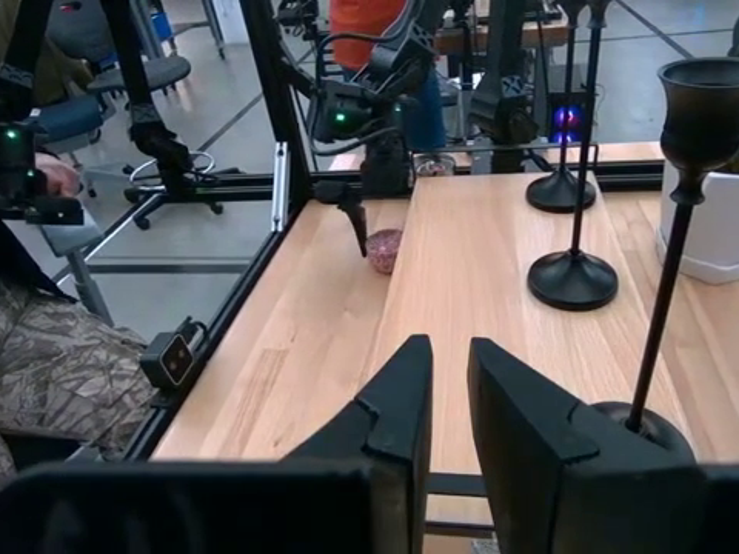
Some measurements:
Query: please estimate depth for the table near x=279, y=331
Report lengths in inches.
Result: 24.3
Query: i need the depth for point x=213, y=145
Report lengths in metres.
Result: 3.323
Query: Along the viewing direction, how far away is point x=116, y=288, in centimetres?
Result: 232.5
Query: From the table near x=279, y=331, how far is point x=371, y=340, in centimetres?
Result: 11.9
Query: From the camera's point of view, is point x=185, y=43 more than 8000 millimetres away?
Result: no
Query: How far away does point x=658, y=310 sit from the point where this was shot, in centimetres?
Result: 19.8
